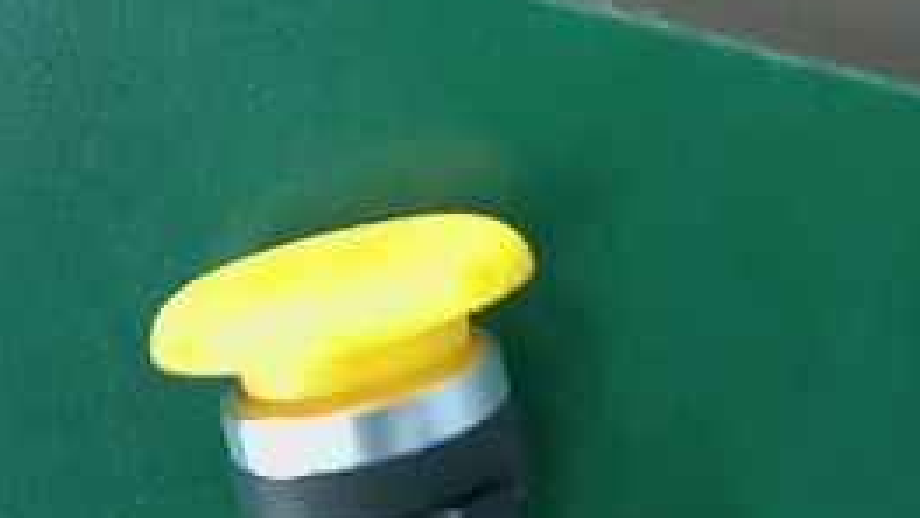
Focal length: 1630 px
What does the yellow button near (344, 316) measure lengthwise?
Answer:
~1.6 in
